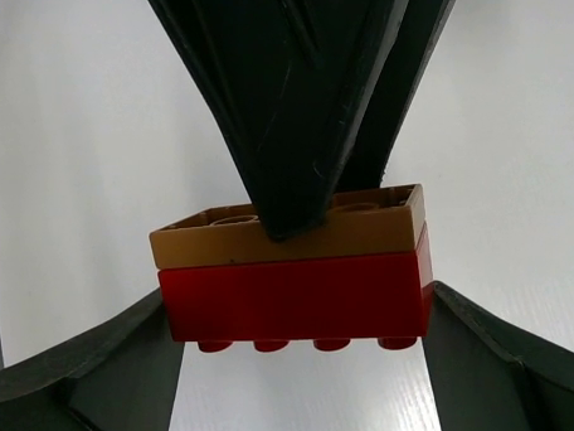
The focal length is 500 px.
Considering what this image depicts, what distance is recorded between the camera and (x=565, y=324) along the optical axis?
28.6 cm

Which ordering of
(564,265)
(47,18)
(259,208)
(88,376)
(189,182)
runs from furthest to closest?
(47,18) > (189,182) > (564,265) > (259,208) > (88,376)

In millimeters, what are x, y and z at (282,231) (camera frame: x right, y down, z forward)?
(-1, 3, 105)

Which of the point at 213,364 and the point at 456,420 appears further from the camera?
the point at 213,364

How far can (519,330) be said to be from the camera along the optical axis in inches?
3.99

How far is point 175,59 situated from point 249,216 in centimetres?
26.4

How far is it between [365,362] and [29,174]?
27.0cm

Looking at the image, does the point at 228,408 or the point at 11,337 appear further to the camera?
the point at 11,337

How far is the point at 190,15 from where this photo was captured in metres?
0.10

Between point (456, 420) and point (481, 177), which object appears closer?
point (456, 420)

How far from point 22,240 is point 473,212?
310mm

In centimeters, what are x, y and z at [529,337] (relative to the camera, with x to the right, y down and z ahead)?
(4.9, 2.4, 9.7)

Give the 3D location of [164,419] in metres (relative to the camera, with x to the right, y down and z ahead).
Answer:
(-0.031, 0.051, 0.125)

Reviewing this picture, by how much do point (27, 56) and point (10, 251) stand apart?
0.15 metres

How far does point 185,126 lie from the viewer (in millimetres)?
350

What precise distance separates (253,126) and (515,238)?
25.1 centimetres

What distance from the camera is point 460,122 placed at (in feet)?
1.04

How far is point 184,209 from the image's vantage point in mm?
340

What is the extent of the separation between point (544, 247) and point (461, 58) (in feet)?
0.44

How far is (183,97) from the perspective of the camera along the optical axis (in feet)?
1.16

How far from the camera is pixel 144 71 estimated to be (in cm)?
36.3

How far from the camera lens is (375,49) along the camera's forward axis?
0.09 meters

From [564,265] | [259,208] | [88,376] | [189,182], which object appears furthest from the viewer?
[189,182]
